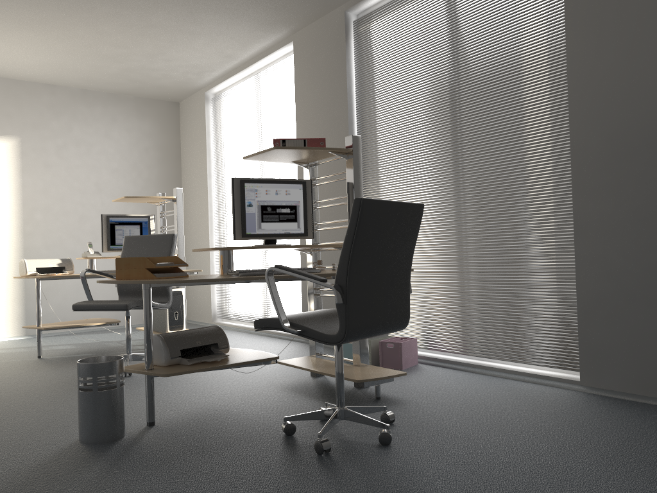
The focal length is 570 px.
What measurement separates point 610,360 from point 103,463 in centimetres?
261

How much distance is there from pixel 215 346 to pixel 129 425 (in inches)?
23.9

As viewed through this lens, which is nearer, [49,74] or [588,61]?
[588,61]

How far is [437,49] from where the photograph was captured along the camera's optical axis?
4172 mm

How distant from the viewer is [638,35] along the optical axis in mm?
2979

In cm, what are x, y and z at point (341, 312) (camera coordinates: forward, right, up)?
(231, 5, -27)

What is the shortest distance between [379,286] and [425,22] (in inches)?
104

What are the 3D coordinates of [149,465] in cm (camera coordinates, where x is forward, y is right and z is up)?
(229, -72, -88)

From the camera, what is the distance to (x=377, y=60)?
15.4ft

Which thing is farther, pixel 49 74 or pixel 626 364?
pixel 49 74

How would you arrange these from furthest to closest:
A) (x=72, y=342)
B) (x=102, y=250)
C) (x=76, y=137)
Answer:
(x=76, y=137), (x=72, y=342), (x=102, y=250)

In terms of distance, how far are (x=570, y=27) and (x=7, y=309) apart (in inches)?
247

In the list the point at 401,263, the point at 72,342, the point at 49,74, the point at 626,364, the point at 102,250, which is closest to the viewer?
the point at 401,263

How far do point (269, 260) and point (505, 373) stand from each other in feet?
10.8

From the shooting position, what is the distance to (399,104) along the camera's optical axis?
4.49 m

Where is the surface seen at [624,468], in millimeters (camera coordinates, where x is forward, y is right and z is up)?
(2089, 1087, -816)

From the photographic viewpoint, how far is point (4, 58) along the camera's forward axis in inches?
233

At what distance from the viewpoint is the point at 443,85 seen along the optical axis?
13.6 feet

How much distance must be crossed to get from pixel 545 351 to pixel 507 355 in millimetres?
275

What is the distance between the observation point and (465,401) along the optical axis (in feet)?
10.2

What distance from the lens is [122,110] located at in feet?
24.0

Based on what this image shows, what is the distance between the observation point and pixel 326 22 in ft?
16.8
